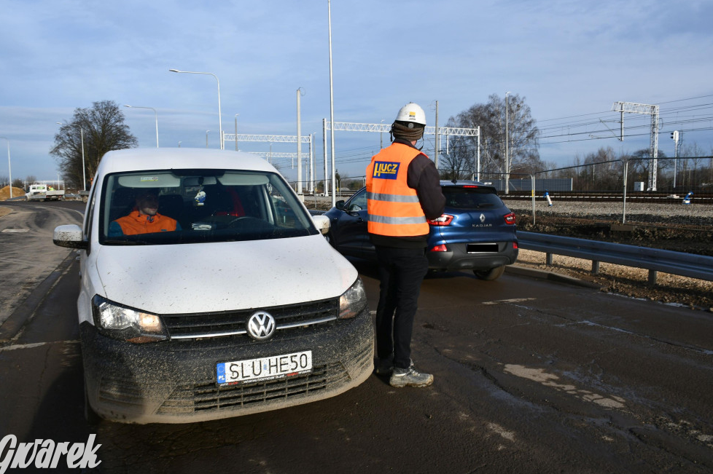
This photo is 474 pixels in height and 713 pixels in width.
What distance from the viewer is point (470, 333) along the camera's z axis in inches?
231

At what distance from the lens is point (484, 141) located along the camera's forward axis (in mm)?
67738

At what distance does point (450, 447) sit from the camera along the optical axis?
3348mm

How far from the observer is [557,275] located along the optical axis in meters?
9.21

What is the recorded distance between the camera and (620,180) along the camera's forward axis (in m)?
50.9

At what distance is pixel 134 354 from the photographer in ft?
10.2

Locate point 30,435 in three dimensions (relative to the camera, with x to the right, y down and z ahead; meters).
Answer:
(-1.98, 1.21, 3.55)

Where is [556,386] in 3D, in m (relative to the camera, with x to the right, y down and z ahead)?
(1.47, 1.11, 4.29)

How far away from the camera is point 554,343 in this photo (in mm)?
5481

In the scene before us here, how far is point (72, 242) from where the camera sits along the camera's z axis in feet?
13.9

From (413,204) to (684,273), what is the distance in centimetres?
522

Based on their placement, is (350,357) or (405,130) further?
(405,130)

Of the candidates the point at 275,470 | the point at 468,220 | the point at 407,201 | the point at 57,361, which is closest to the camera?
the point at 275,470

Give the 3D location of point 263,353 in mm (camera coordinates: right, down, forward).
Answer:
(-513, 644, 3219)

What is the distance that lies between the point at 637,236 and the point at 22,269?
46.5ft

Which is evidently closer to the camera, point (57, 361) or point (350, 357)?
point (350, 357)

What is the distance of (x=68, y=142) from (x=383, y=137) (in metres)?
36.1

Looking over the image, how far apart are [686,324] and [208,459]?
5.24 metres

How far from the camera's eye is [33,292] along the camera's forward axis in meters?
8.43

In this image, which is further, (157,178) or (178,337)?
(157,178)

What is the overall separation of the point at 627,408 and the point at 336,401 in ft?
6.42

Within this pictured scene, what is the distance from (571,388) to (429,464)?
162cm

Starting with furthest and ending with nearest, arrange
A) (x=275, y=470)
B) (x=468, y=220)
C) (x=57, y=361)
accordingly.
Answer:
(x=468, y=220) > (x=57, y=361) > (x=275, y=470)
